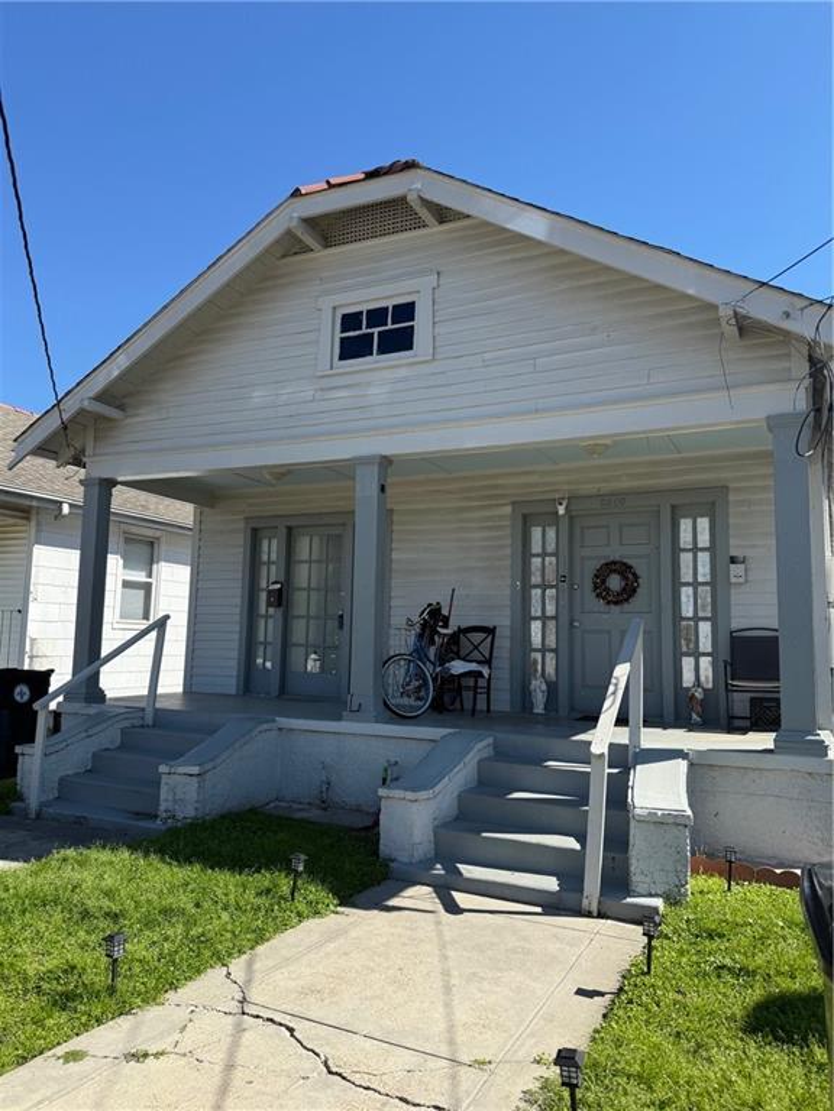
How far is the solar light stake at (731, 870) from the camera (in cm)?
474.6
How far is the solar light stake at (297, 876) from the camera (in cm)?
448.0
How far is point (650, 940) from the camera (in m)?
3.490
